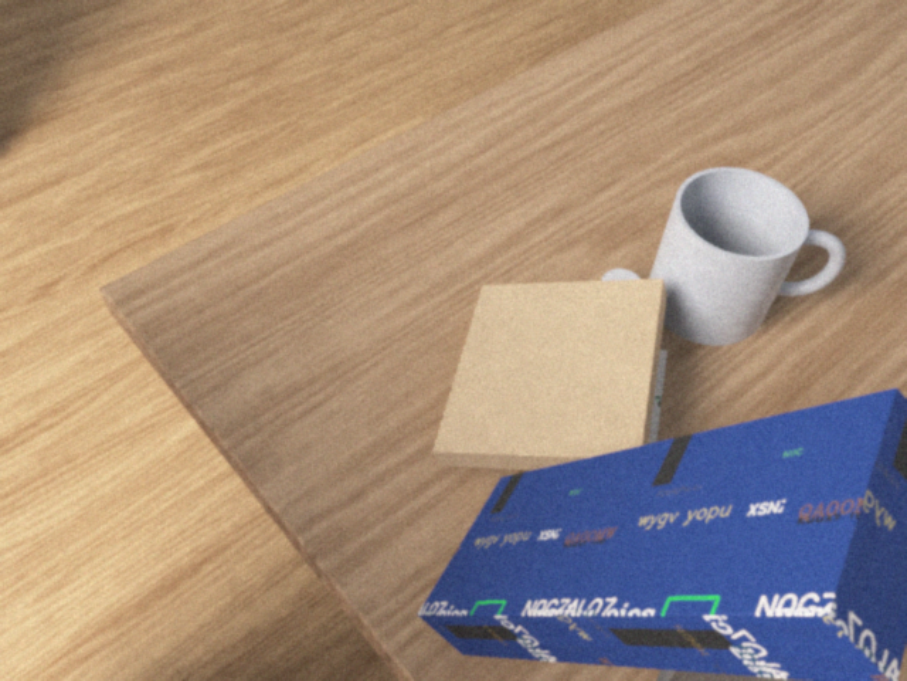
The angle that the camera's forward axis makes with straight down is 38 deg.
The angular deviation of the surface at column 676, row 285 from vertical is 0 deg.
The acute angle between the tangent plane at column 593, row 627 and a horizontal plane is 90 deg.
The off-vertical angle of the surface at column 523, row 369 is 70 deg.
